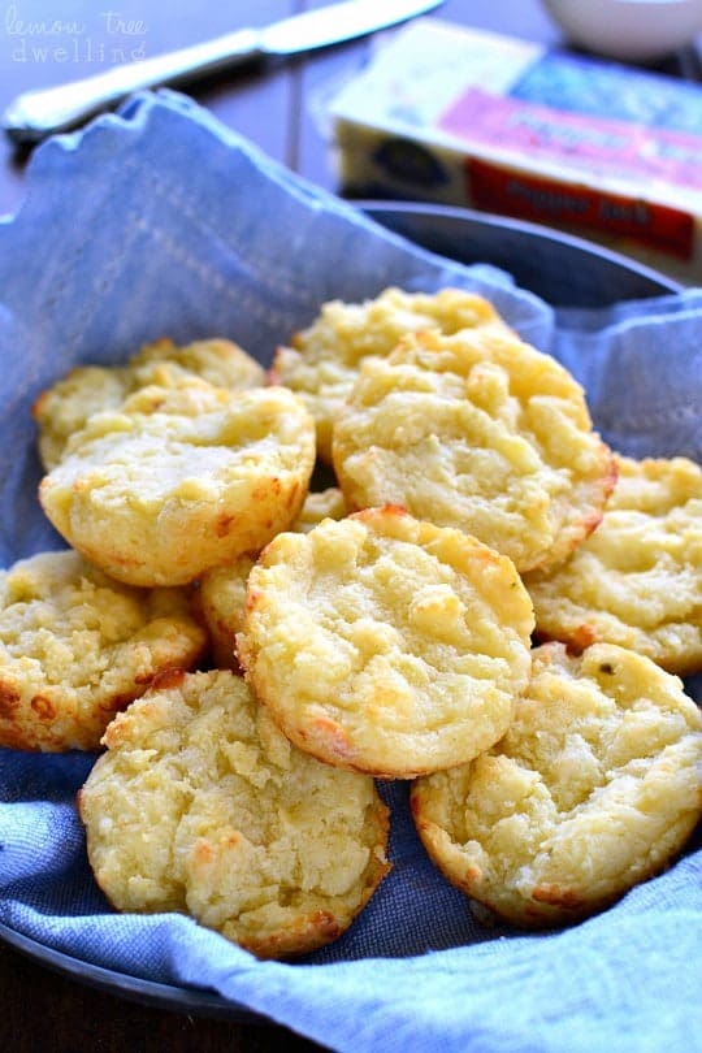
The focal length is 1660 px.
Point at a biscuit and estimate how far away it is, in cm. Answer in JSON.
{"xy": [229, 819], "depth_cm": 36.0}
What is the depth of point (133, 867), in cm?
35.6
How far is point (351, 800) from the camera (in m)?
0.366
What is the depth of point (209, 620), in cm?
40.1
